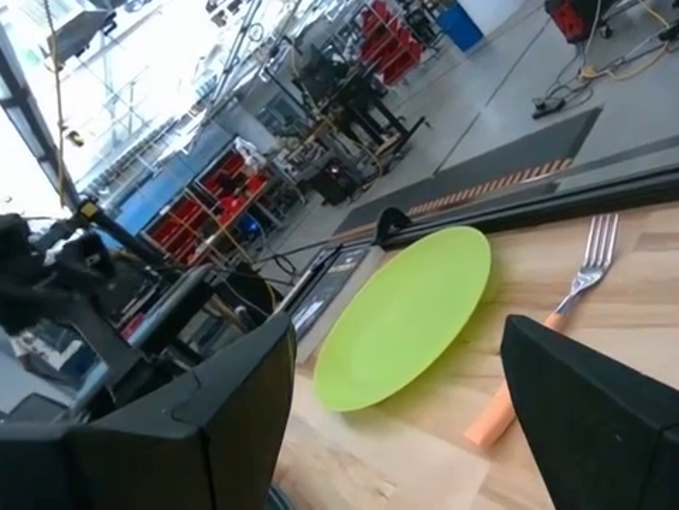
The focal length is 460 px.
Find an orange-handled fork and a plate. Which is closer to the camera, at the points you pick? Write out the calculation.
Orange-handled fork: at (487, 429), depth ≈ 29.8 cm
Plate: at (405, 316), depth ≈ 52.3 cm
Comparison: 29.8 < 52.3
Answer: orange-handled fork
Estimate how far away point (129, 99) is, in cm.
469.0
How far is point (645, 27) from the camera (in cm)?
298.0
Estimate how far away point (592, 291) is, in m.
0.336
